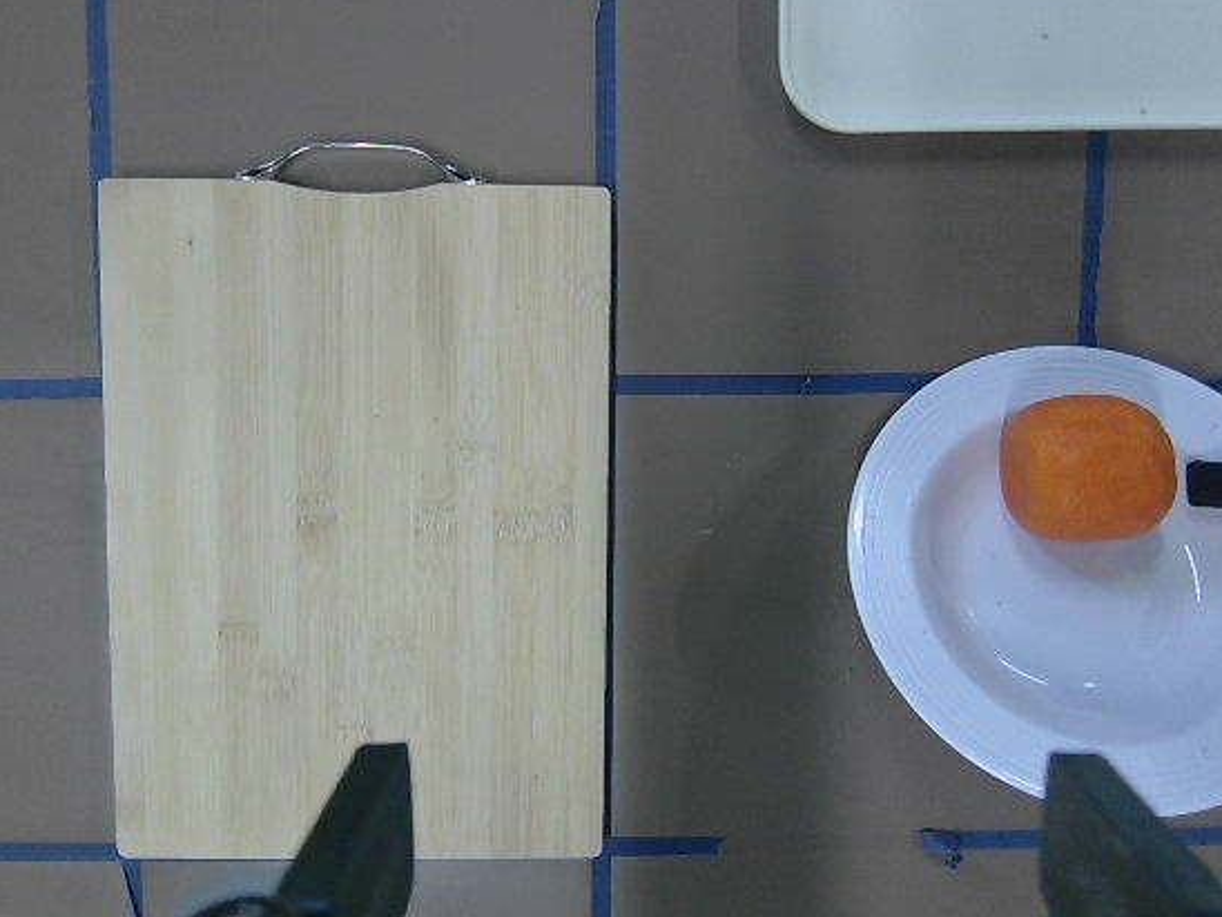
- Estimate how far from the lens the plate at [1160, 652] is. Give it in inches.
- The plate at [1160, 652] sits about 20.9in away.
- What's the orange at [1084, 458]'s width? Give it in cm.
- About 7.9cm across.
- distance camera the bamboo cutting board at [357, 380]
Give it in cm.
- That's 50.6cm.
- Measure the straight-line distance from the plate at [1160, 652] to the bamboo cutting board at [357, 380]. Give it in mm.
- About 432mm, straight-line.
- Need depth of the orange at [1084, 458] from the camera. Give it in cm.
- Close to 48.0cm.
